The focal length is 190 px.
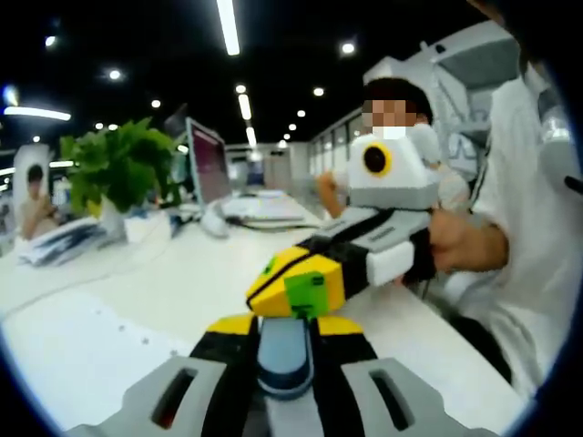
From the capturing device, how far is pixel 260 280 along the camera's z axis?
0.112 metres

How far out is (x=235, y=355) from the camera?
6.5cm

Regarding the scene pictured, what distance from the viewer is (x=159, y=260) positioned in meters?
0.228

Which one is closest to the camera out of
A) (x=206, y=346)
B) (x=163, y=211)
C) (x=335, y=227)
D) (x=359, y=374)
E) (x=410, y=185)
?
(x=359, y=374)

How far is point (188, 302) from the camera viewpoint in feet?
0.484

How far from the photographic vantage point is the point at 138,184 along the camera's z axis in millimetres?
279

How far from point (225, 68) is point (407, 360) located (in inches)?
151.43

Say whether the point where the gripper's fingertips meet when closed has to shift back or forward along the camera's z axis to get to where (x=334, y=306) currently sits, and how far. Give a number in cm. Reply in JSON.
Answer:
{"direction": "back", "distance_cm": 3.0}

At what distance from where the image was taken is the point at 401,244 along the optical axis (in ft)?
0.333

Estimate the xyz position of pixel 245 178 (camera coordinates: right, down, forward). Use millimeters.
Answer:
(-1529, -1594, 6302)

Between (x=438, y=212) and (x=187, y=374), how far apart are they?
20.0 cm

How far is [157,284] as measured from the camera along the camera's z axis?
169 mm

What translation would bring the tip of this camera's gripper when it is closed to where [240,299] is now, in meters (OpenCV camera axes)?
(-0.042, 0.015, 0.035)

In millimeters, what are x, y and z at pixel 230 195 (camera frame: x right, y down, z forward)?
(-235, -119, 720)

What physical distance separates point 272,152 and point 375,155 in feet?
21.271

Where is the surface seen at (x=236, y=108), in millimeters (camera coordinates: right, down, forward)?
(-1379, -2972, 4137)

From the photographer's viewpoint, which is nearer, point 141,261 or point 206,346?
point 206,346

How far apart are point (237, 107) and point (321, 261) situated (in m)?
5.151

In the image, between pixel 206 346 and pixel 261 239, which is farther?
pixel 261 239

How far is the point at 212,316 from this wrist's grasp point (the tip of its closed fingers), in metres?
0.064

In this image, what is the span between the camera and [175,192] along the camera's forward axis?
446mm

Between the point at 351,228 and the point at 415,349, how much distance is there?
107 mm

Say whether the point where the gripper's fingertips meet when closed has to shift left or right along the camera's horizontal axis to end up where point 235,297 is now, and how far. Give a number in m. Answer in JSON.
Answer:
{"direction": "left", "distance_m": 0.048}

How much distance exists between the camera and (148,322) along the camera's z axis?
11.1cm

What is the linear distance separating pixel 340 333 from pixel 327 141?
5777 millimetres

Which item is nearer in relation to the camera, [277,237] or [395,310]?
[395,310]

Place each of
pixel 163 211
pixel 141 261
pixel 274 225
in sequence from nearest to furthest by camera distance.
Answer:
pixel 141 261
pixel 163 211
pixel 274 225
